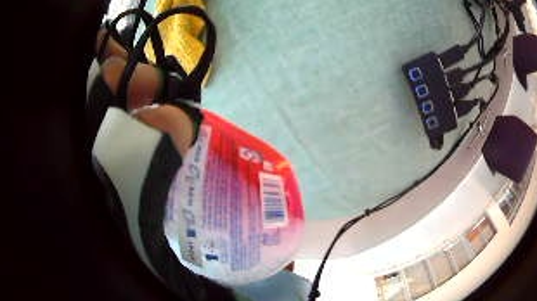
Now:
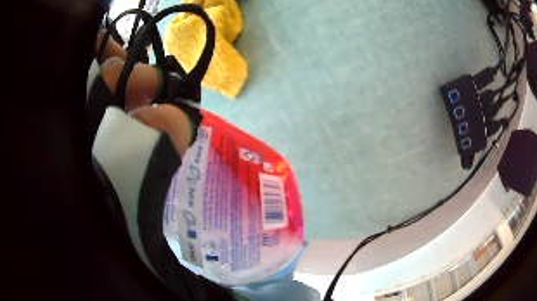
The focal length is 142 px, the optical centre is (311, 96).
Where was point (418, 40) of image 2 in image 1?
[376, 20]
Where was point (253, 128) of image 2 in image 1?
[223, 115]
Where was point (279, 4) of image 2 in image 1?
out of view
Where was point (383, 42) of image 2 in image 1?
[338, 23]
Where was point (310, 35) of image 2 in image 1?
[266, 22]
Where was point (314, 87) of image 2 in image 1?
[272, 71]
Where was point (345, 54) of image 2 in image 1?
[299, 37]
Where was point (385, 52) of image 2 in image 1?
[340, 33]
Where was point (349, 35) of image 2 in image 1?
[303, 19]
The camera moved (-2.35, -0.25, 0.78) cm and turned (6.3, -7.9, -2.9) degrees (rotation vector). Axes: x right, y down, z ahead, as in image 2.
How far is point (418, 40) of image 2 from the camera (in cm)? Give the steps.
Same point in image 1: (376, 20)
Lens distortion: too large to triangulate
Depth ≈ 11.2 cm
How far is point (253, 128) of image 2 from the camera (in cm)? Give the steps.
Same point in image 1: (223, 115)
Lens distortion: too large to triangulate
Depth ≈ 17.6 cm
